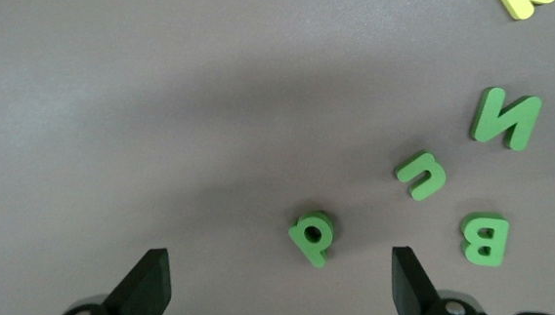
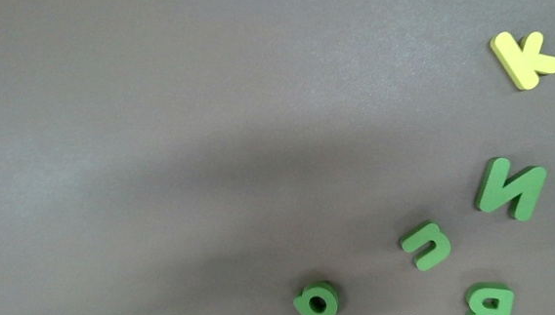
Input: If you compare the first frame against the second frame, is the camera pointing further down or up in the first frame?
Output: down
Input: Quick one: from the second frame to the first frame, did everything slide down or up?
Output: up
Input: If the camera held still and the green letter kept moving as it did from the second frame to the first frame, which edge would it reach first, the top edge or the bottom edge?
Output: the top edge
